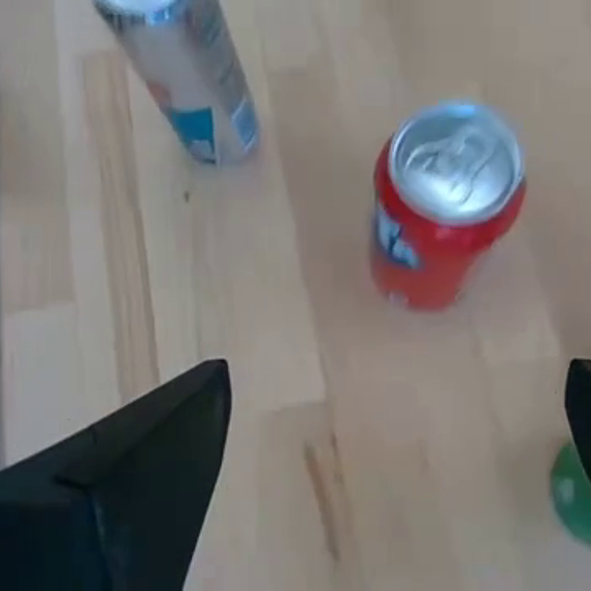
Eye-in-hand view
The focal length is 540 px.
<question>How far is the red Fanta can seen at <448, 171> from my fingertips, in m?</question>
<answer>0.120m.</answer>
